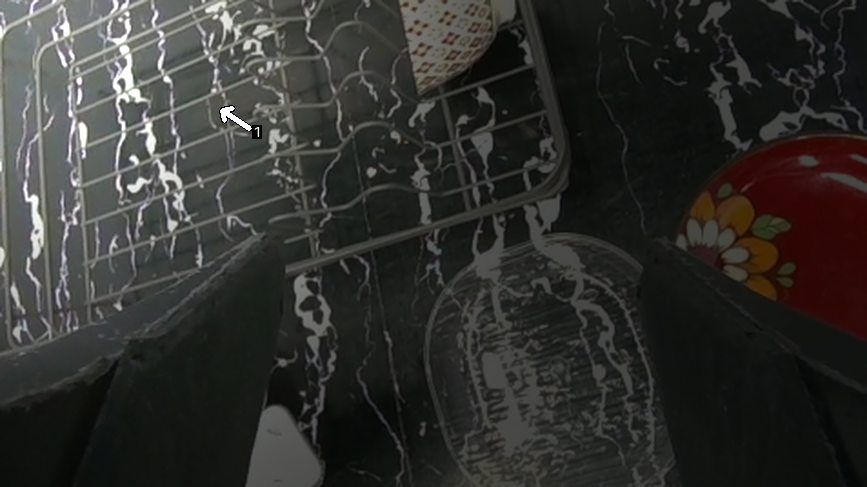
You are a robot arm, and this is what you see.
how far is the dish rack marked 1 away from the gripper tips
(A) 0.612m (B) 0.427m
(B) 0.427m
